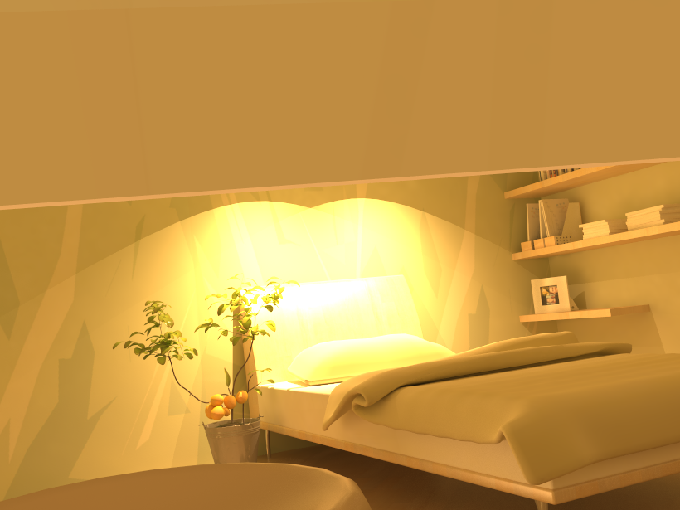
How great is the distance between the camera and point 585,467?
1.86 m

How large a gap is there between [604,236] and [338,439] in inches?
81.2

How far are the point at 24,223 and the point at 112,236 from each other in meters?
0.42

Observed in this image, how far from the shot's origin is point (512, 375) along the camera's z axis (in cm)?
249

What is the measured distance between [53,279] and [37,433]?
73 cm

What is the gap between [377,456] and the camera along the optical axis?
2581 millimetres

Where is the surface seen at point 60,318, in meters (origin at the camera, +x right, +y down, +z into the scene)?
(-1.35, 0.30, 3.51)

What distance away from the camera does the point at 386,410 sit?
7.85 feet

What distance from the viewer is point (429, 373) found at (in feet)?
8.22

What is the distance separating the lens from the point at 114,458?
3541mm

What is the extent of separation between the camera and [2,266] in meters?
3.43

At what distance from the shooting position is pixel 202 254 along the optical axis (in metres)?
3.87

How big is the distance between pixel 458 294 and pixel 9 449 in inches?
104

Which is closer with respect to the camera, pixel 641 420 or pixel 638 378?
pixel 641 420

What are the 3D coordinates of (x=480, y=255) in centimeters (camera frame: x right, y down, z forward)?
(88, 1, 466)

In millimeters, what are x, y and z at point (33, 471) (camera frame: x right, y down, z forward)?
(-1430, 1011, 3373)

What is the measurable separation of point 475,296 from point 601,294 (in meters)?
0.75

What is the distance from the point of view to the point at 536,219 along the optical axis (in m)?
4.71

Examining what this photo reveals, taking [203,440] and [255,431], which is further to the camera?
[203,440]

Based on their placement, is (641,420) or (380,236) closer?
(641,420)

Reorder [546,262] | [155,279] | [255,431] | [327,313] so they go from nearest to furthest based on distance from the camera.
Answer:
[255,431], [155,279], [327,313], [546,262]

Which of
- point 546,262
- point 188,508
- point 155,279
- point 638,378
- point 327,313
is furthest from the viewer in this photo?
point 546,262

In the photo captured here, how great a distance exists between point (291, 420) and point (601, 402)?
1.71m
